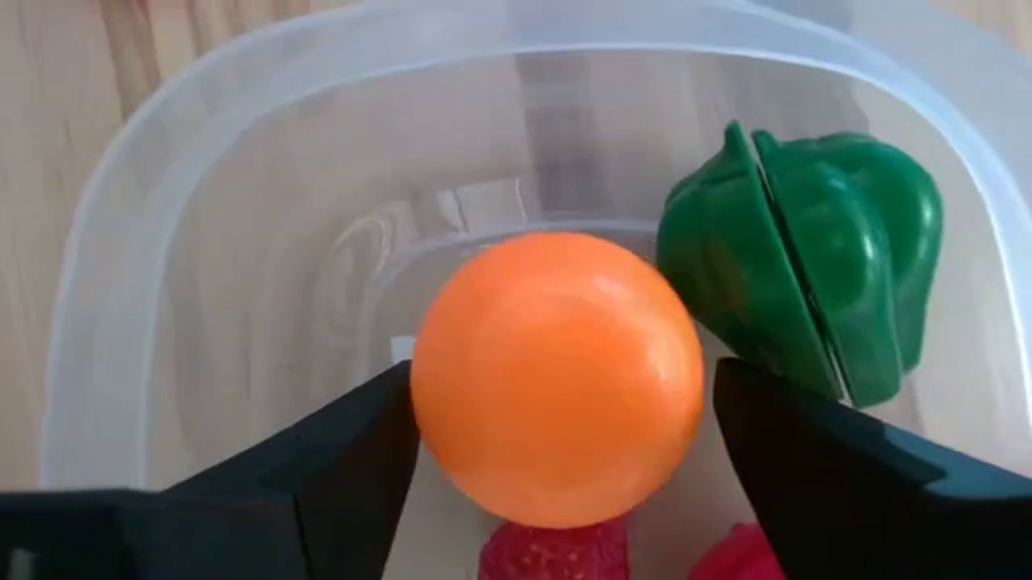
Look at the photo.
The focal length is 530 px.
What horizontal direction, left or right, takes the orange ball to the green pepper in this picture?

right

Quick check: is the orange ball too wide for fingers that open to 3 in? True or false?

false

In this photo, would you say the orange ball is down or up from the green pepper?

down

